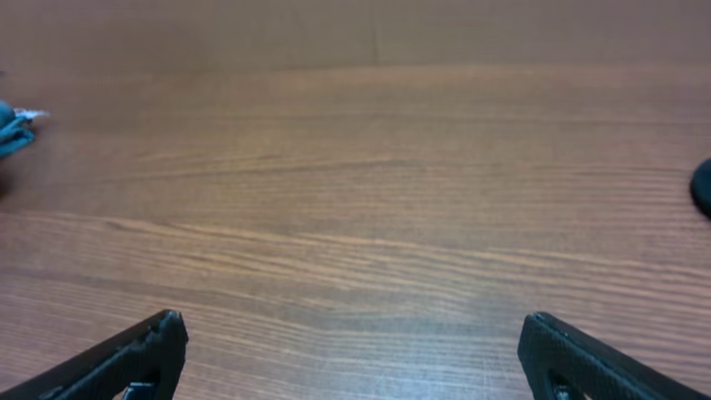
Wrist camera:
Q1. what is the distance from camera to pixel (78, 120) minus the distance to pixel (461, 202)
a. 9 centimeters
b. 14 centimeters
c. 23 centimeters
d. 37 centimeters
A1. c.

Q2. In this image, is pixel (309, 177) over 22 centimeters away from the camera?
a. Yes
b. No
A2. a.

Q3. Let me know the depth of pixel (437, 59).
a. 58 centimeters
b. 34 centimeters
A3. a.

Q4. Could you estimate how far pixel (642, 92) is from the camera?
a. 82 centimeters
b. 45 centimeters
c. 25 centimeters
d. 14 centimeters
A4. b.

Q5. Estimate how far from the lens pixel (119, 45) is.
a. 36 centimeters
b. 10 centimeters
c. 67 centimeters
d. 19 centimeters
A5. c.

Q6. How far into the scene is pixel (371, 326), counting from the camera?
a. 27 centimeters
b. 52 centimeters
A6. a.

